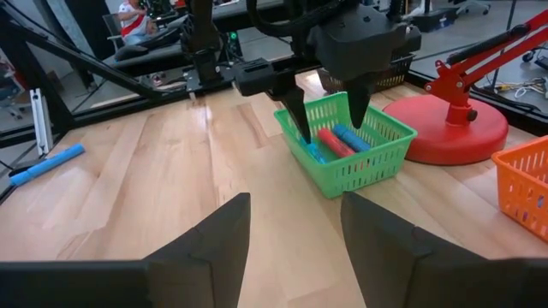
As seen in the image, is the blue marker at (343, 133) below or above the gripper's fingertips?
Above
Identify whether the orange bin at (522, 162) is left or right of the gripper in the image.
Right
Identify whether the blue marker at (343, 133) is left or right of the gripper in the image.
Right
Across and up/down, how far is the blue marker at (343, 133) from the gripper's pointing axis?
Right 3.4 in / down 1.8 in
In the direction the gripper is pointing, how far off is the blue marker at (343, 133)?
Around 10.3 in
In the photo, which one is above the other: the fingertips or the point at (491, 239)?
The fingertips
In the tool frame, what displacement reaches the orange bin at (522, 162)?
Right 8.3 in / down 1.3 in / forward 5.1 in
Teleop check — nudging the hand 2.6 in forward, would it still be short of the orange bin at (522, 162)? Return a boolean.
True
